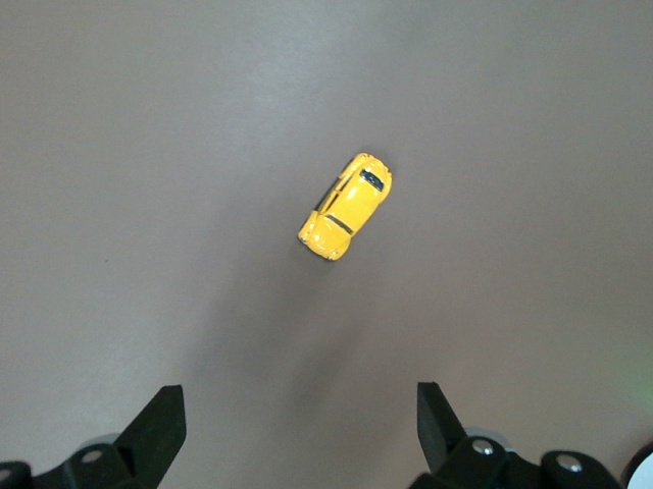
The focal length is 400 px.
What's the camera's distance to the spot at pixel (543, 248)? About 425 millimetres.
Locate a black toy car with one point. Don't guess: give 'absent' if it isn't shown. absent
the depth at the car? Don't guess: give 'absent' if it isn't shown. About 364 millimetres.
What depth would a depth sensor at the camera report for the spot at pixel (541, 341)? About 451 millimetres.
